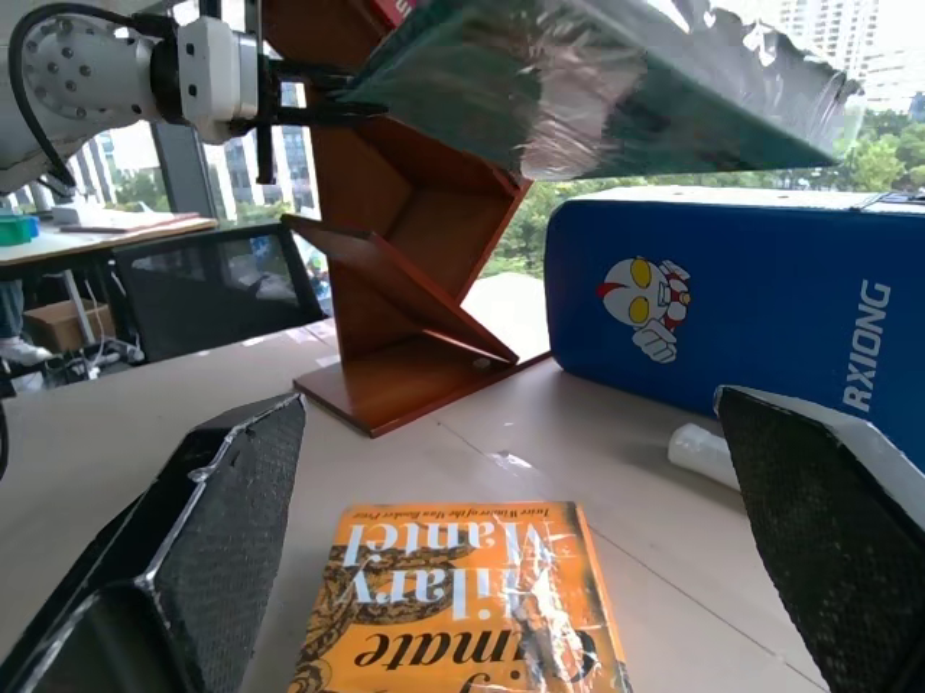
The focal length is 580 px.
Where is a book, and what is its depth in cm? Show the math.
Pixel: (454, 598)
Endpoints: (317, 597), (606, 597)
Span in pixels = 606 − 317 = 289 px
True span ≈ 15.7 cm
Depth = focal length × true span / span in pixels = 580 × 15.7 / 289 = 31.5 cm
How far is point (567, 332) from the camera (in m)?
0.572
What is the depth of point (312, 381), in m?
0.614
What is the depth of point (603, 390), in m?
0.552
